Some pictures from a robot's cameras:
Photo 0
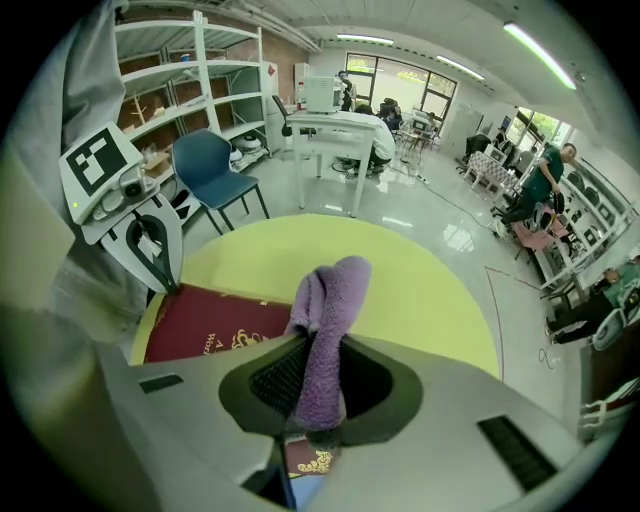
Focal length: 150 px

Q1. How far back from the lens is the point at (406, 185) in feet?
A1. 6.1 ft

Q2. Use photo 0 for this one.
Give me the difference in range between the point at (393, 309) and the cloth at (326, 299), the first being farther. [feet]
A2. 0.3 ft

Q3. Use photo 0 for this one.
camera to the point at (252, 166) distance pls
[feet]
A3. 6.1 ft

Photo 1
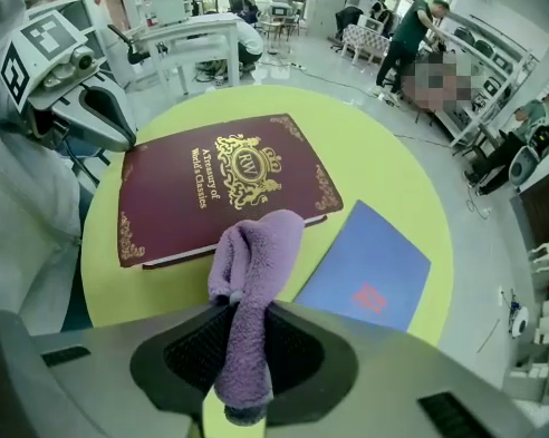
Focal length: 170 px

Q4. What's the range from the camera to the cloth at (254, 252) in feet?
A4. 0.3 ft

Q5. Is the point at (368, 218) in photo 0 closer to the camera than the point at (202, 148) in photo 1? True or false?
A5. False

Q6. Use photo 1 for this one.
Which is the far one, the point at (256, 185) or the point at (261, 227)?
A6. The point at (256, 185)

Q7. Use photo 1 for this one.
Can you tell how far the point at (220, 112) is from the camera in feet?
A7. 0.9 ft

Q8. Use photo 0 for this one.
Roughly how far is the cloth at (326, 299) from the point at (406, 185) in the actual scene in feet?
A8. 7.7 ft

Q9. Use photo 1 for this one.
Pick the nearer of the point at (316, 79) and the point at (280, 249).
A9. The point at (280, 249)

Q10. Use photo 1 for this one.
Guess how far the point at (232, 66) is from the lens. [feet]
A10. 2.7 ft

